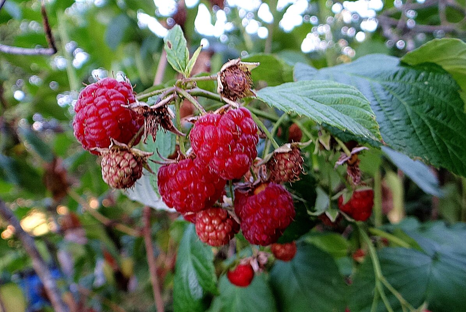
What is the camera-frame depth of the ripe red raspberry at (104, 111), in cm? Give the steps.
Edge pixels: (72, 125), (135, 100)
Real span across the view ≈ 1.9 cm
Span in pixels = √((135 - 72)² + (125 - 100)²) = 68 px
Focal length ≈ 350 px
Distance from the camera = focal length · real span / span in pixels = 350 · 1.9 / 68 = 9.8 cm
